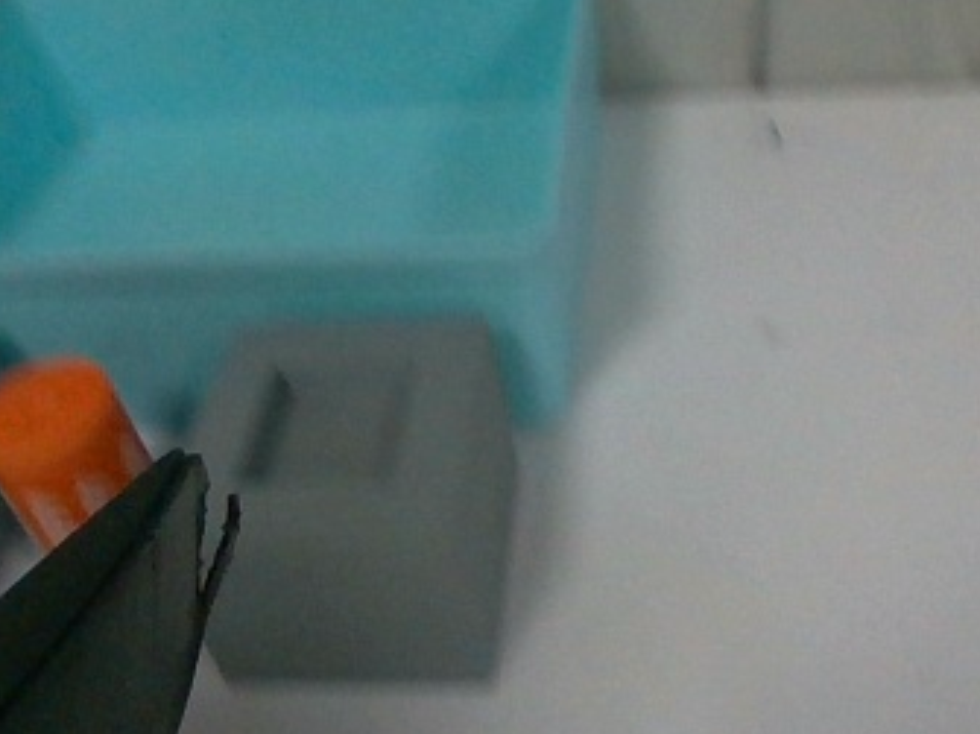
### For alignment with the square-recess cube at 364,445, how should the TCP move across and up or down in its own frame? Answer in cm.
left 6.3, down 18.0

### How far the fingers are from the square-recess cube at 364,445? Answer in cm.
27.7

